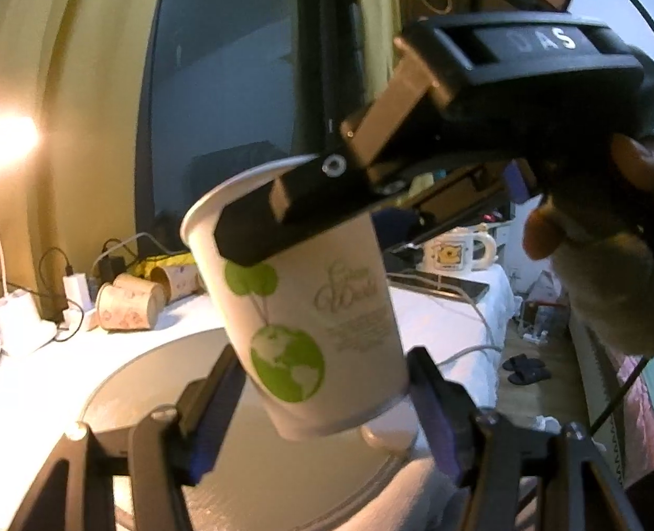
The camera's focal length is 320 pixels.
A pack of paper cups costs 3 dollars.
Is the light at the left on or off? The light at the left is on.
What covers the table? The table has a white covering on it.
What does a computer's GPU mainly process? Graphics and images
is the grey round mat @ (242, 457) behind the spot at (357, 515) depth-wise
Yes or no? yes
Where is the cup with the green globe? It is held between the black gripper's jaws.
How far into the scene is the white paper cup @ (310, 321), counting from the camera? About 0.090 meters.
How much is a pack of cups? A pack of cups costs 3 dollars.
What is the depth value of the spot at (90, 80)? It's 0.377 meters away.
